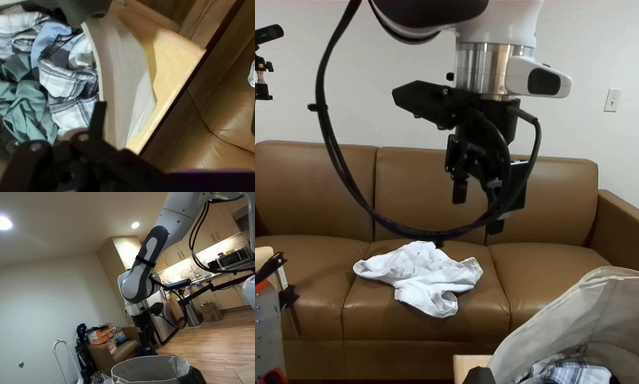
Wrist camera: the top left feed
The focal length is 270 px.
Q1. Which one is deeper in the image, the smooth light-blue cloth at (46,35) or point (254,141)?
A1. point (254,141)

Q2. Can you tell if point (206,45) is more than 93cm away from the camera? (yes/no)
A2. Yes.

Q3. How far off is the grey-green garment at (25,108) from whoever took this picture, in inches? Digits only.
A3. 19.5

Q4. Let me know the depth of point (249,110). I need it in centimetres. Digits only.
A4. 78.1

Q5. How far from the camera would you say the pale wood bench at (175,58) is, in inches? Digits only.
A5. 28.0

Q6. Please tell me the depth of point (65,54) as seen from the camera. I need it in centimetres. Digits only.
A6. 48.8

